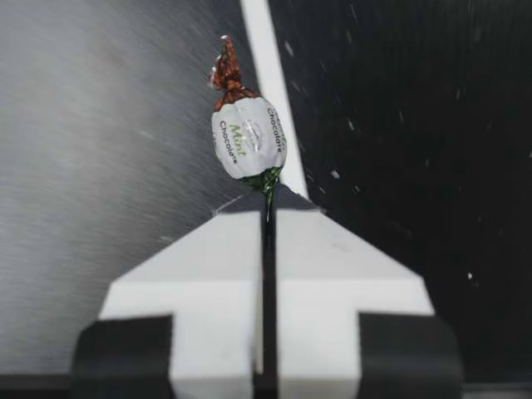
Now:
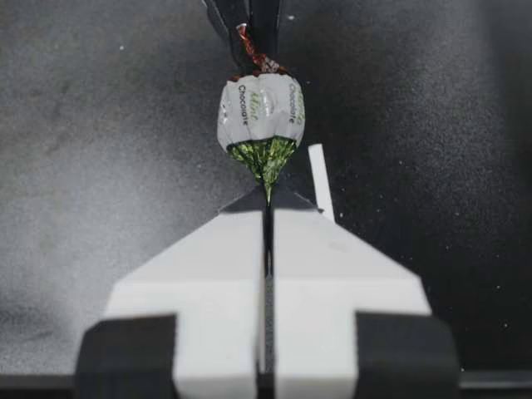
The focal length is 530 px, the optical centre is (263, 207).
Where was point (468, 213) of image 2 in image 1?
[491, 50]
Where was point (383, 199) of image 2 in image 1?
[363, 35]
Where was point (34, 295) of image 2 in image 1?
out of view
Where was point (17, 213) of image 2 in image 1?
out of view
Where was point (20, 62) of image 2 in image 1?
out of view
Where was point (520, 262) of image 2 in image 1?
out of view
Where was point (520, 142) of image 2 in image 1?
out of view
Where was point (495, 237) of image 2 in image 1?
[527, 86]
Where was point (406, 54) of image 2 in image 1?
out of view
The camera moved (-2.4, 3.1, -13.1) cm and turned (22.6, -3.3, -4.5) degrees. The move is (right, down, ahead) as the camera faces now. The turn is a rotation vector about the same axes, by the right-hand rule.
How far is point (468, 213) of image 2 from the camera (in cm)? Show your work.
Same point in image 1: (491, 50)
Lens distortion: small
Corrected for the turn = (491, 50) rotated by (-22.6, 3.3, 4.5) degrees = (524, 282)
Shift in y = 282 - 213 = 69 px
Pixels from centre = 282 - 207 = 75 px
Depth = (focal length * move down - pixels from centre * move ahead) / shift = (530 * 3.1 - 75 * (-13.1)) / 69 = (1643 - (-982.5)) / 69 = 2625.5 / 69 = 38.1 cm
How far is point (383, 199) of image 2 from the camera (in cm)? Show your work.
Same point in image 1: (363, 35)
Lens distortion: small
Corrected for the turn = (363, 35) rotated by (-22.6, 3.3, 4.5) degrees = (395, 258)
Shift in y = 258 - 199 = 59 px
Pixels from centre = 258 - 207 = 51 px
Depth = (focal length * move down - pixels from centre * move ahead) / shift = (530 * 3.1 - 51 * (-13.1)) / 59 = (1643 - (-668.1)) / 59 = 2311.1 / 59 = 39.2 cm
